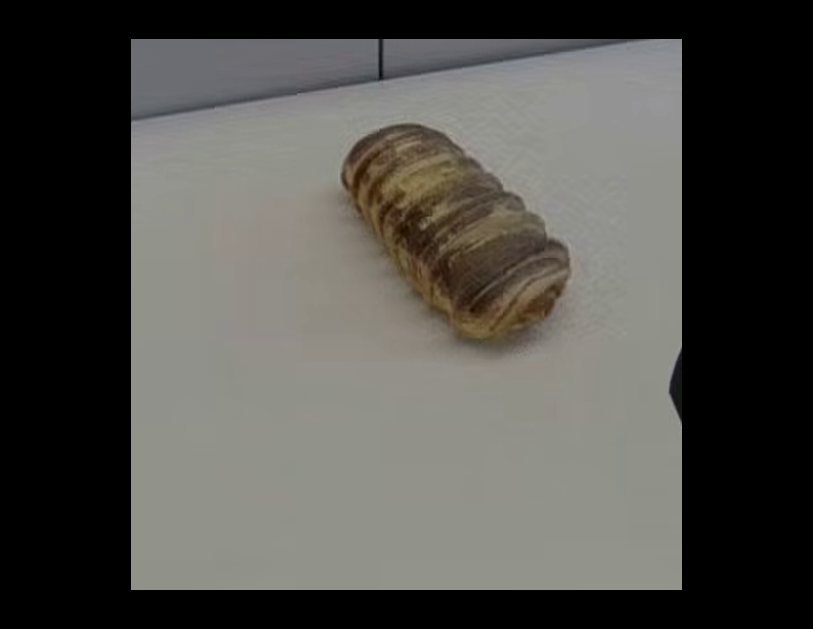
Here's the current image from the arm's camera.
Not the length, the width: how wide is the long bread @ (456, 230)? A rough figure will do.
3 inches

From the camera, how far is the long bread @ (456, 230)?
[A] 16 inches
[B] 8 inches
[A]

